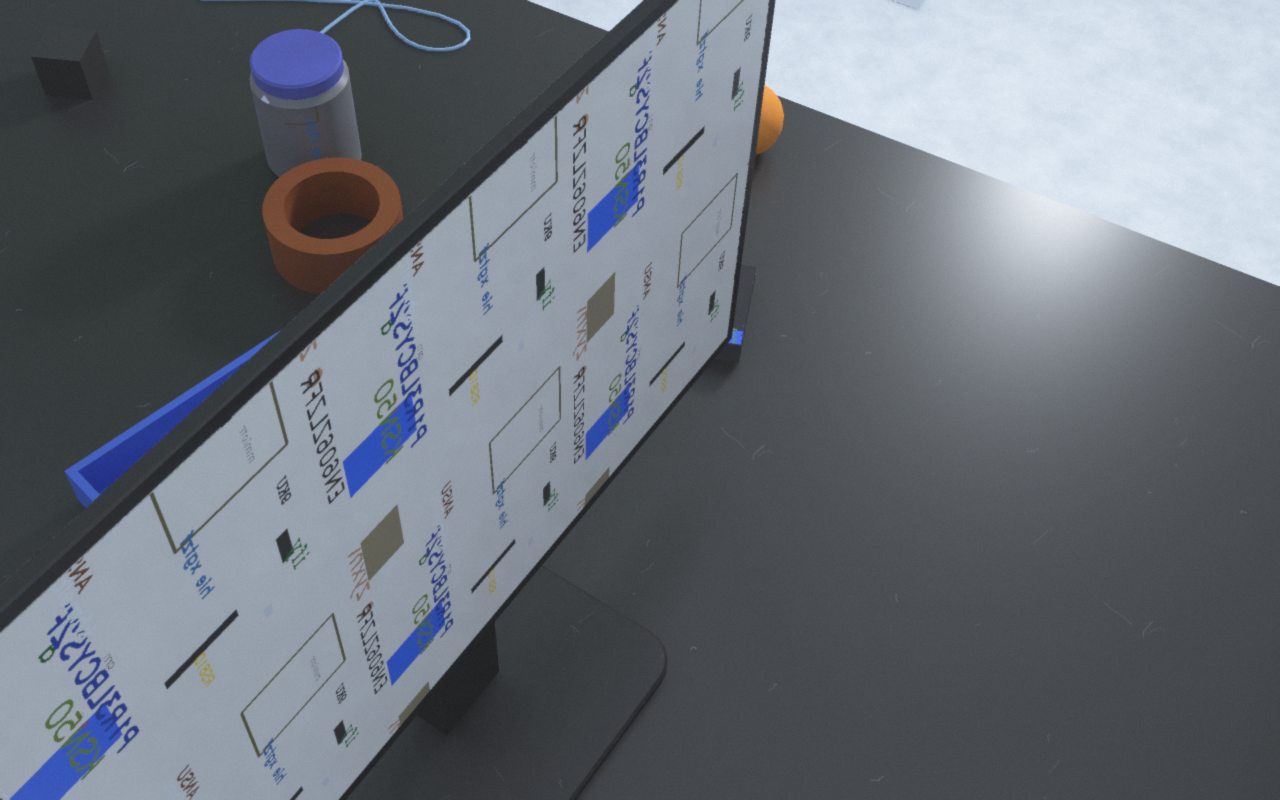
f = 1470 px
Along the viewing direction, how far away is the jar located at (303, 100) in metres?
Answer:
1.164m.
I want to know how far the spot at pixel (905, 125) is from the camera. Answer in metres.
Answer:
2.559m.
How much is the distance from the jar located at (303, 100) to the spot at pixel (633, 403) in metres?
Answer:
0.437m.
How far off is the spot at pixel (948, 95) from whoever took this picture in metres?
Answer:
2.612m.
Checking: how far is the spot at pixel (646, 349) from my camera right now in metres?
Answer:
0.884m.
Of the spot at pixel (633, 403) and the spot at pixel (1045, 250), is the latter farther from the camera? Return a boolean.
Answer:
True
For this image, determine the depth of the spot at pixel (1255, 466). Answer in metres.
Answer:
1.099m.
